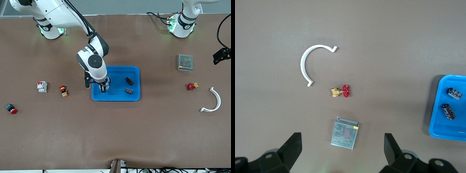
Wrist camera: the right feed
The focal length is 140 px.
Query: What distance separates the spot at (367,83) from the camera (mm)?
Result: approx. 577 mm
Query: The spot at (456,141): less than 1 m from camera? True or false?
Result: true
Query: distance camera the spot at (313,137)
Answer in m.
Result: approx. 0.642 m
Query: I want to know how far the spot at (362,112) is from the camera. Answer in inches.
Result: approx. 23.8 in
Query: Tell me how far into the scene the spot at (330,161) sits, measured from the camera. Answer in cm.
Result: approx. 66.2 cm
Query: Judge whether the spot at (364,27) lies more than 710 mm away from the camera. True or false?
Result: false
